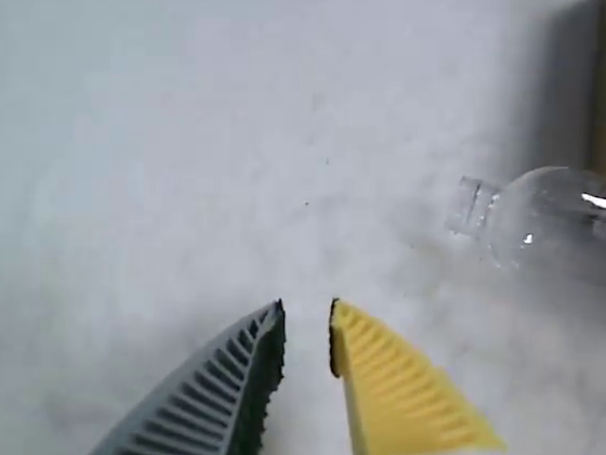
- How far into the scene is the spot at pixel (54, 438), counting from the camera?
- Around 144 mm
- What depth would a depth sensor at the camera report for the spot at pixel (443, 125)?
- Around 211 mm
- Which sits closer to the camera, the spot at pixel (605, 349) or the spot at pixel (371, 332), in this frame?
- The spot at pixel (371, 332)
